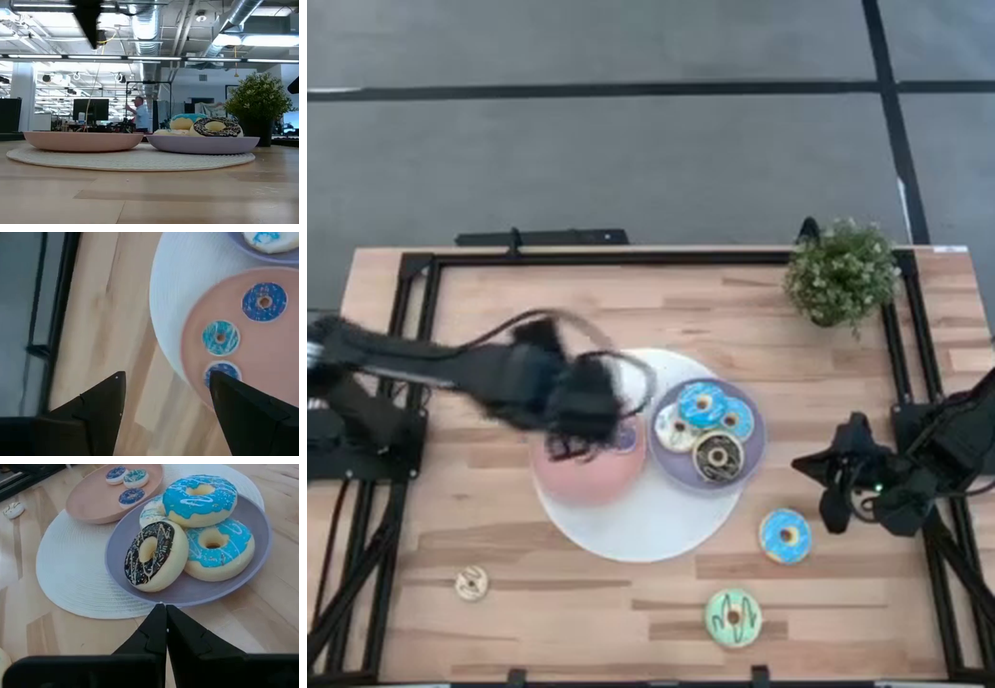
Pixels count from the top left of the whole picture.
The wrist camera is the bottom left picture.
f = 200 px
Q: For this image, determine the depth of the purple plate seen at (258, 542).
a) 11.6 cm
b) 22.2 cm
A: b) 22.2 cm
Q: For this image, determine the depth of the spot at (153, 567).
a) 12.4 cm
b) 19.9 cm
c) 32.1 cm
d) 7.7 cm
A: b) 19.9 cm
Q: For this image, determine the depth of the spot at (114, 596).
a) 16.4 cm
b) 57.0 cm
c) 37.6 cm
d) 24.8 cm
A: d) 24.8 cm
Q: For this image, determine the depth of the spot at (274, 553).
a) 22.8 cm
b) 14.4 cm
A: a) 22.8 cm
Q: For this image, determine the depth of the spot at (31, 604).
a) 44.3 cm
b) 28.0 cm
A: b) 28.0 cm
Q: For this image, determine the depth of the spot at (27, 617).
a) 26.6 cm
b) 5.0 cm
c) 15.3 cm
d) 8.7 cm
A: a) 26.6 cm
